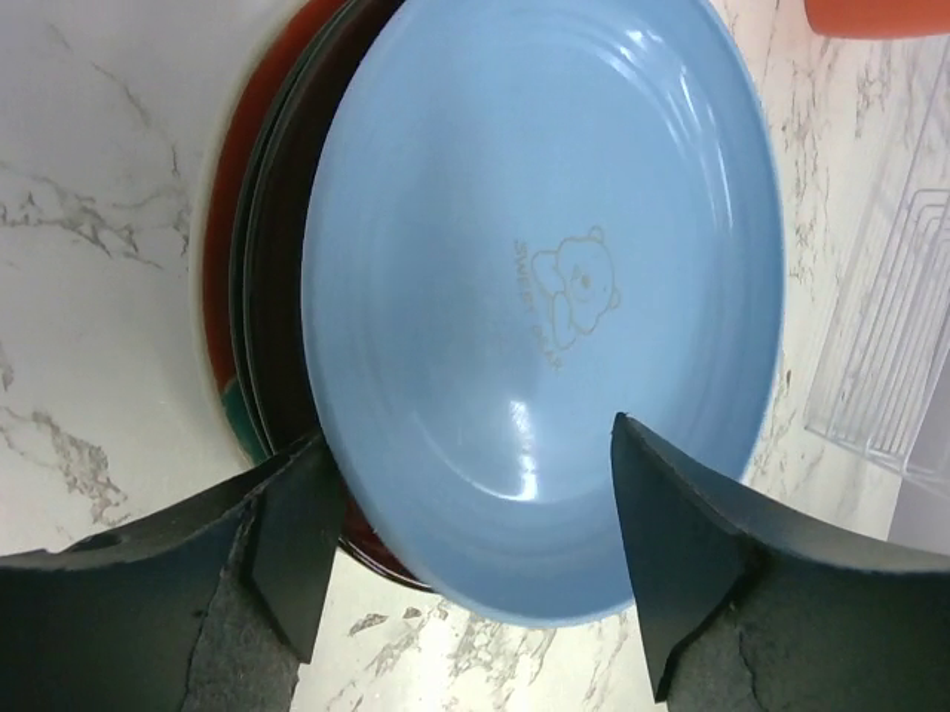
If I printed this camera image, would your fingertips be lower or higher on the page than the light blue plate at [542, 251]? Lower.
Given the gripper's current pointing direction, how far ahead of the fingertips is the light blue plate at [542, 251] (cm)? 6.0 centimeters.
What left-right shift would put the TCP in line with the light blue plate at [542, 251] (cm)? 2.0 centimeters to the right.
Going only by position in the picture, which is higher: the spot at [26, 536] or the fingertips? The fingertips.
